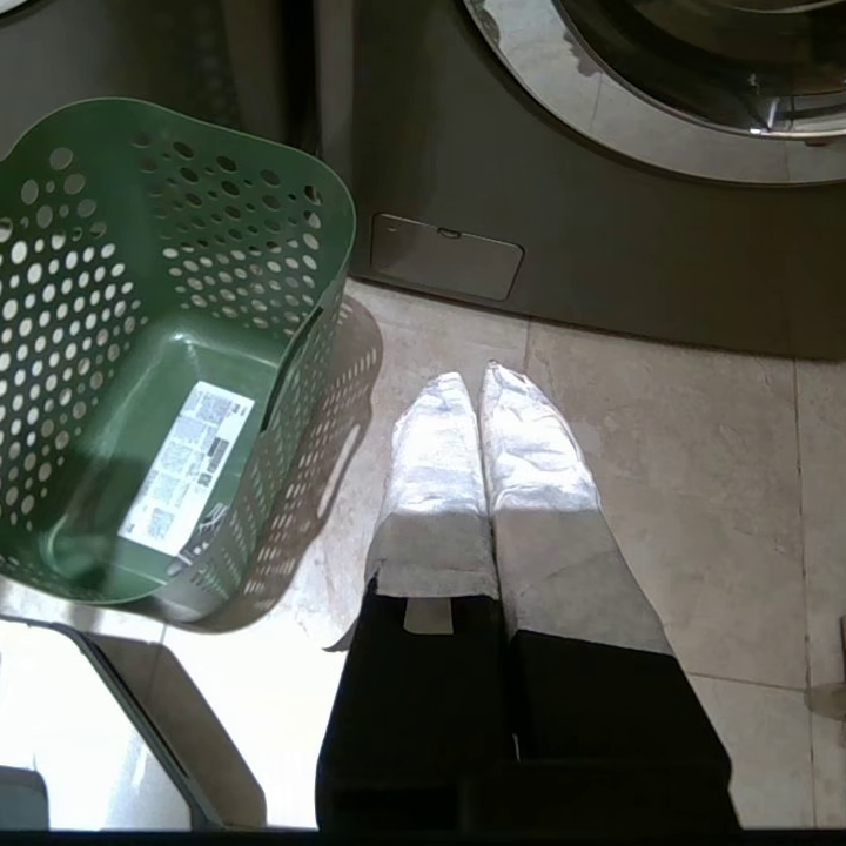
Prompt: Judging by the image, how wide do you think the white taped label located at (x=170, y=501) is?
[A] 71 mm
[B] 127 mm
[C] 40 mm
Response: [A] 71 mm

